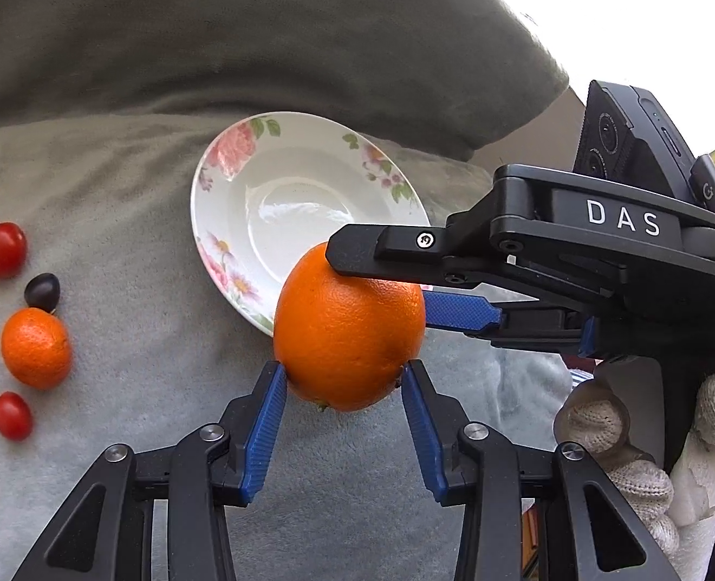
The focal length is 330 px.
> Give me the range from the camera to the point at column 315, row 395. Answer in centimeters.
11.9 cm.
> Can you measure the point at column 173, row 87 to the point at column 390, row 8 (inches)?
It's about 7.2 in.
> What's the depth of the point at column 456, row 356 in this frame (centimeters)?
Looks like 27.5 cm.
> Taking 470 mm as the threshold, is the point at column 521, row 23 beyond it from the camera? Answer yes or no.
no
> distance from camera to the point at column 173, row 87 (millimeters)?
The point at column 173, row 87 sits about 201 mm away.
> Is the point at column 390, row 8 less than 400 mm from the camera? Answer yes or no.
yes
